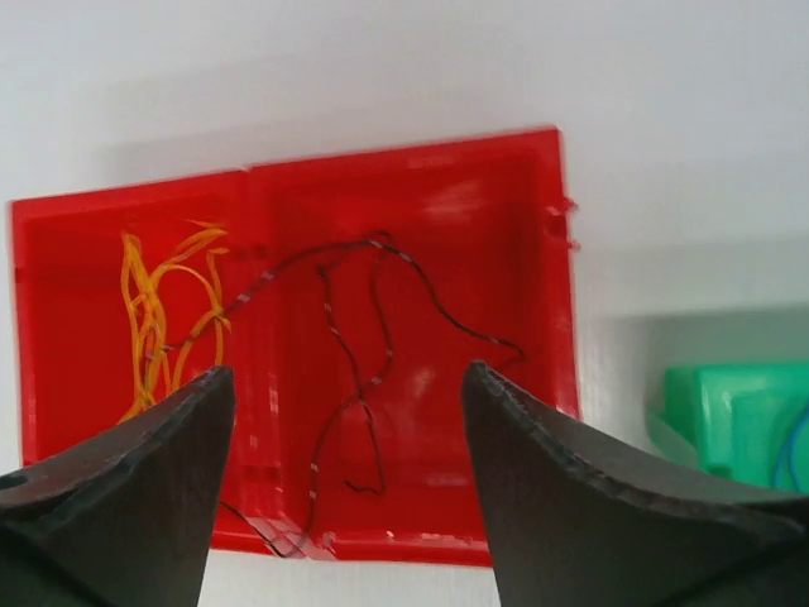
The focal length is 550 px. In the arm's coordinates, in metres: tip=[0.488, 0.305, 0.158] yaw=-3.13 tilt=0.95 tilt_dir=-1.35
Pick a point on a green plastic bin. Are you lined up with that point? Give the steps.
Green plastic bin: at (728, 401)
Where the gripper would land if lowered straight down: (422, 352)
Offset right in the picture ≈ 0.111 m
Offset up in the picture ≈ -0.011 m
Picture right, in the arm's axes = (cos(yaw), sin(yaw)) = (cos(-3.13), sin(-3.13)) = (-1.000, -0.012)
Picture up, in the arm's axes = (-sin(yaw), cos(yaw)) = (0.012, -1.000)
Move = offset right · picture right + offset up · picture up = 0.111 · (-1.000, -0.012) + (-0.011) · (0.012, -1.000) = (-0.111, 0.010) m
Goal = tip + move = (0.488, 0.305) + (-0.111, 0.010) = (0.377, 0.315) m
Distance to move = √((-0.111)² + 0.010²) = 0.111 m
Lined up (within 0.02 m)? 0.111 ≥ 0.02, so no
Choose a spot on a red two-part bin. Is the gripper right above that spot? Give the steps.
Red two-part bin: at (330, 196)
Where the gripper would land if lowered straight down: (422, 352)
Offset right in the picture ≈ -0.026 m
Offset up in the picture ≈ 0.065 m
Picture right, in the arm's axes = (cos(yaw), sin(yaw)) = (cos(-3.13), sin(-3.13)) = (-1.000, -0.012)
Picture up, in the arm's axes = (-sin(yaw), cos(yaw)) = (0.012, -1.000)
Move = offset right · picture right + offset up · picture up = -0.026 · (-1.000, -0.012) + 0.065 · (0.012, -1.000) = (0.027, -0.065) m
Goal = tip + move = (0.488, 0.305) + (0.027, -0.065) = (0.515, 0.240) m
Distance to move = √(0.027² + (-0.065)²) = 0.070 m
Lined up (within 0.02 m)? 0.070 ≥ 0.02, so no
